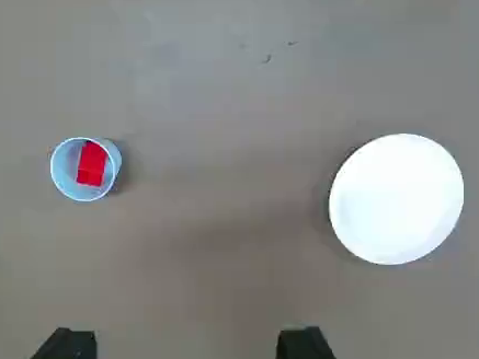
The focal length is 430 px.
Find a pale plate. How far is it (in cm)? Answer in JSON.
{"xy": [397, 199], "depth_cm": 58.5}
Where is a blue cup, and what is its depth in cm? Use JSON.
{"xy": [65, 169], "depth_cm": 52.4}
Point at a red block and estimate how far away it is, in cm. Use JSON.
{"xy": [91, 163], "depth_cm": 53.4}
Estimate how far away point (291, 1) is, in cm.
52.8
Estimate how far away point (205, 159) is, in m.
0.58
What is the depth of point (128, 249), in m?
0.61
